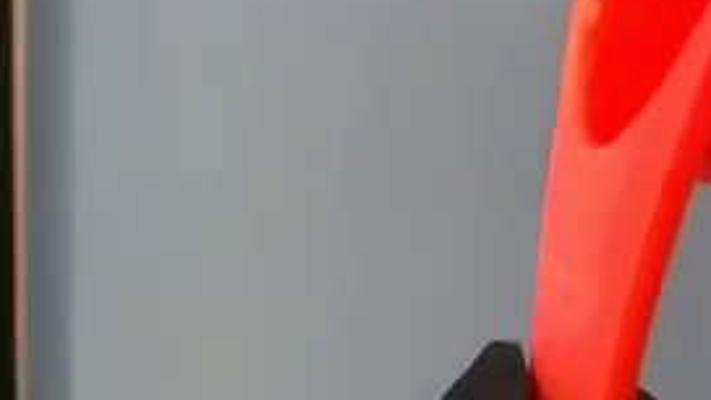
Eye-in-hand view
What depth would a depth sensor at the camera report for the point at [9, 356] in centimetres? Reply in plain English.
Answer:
The z-distance from the camera to the point at [9, 356] is 23.7 centimetres.
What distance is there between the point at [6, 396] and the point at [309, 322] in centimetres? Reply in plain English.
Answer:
The estimated distance from the point at [309, 322] to the point at [6, 396] is 9.6 centimetres.
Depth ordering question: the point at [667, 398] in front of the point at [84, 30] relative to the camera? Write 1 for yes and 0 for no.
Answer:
1
